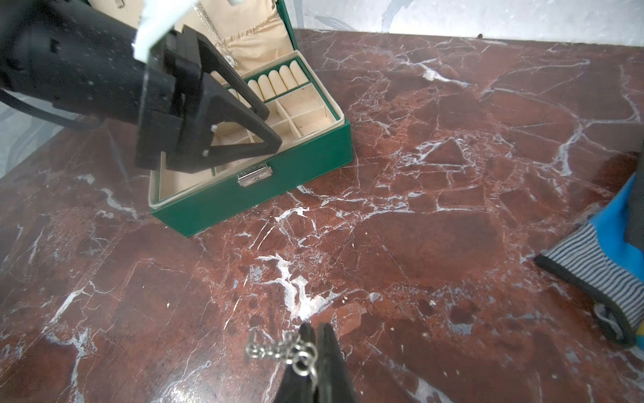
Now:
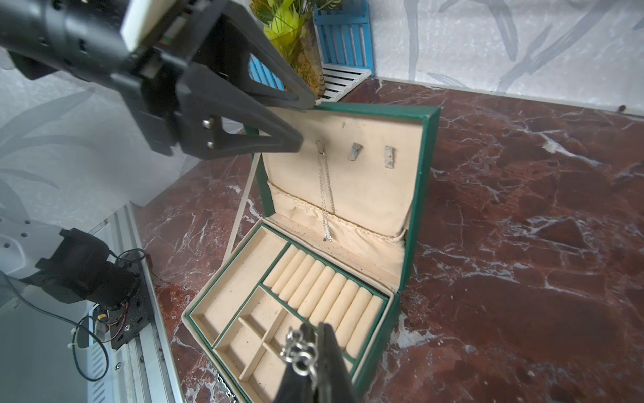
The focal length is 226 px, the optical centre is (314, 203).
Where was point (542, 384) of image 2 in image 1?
[443, 310]
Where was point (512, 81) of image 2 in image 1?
[392, 17]
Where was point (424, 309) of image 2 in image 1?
[326, 267]
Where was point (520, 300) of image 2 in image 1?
[416, 229]
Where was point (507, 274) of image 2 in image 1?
[403, 206]
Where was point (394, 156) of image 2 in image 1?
moved
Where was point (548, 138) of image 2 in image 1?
[426, 67]
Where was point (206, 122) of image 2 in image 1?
moved
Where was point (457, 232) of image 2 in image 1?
[354, 174]
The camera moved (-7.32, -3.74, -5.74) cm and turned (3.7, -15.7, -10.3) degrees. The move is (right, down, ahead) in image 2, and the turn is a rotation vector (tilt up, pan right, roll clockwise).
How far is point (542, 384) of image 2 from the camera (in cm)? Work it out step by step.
Match in image 1: (443, 310)
Lens distortion: small, but non-square pixels can throw off triangulation
Estimated depth ≈ 21.0 cm
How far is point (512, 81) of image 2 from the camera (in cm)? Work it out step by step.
Match in image 1: (392, 17)
Lens distortion: small, but non-square pixels can throw off triangulation
Estimated depth ≈ 44.7 cm
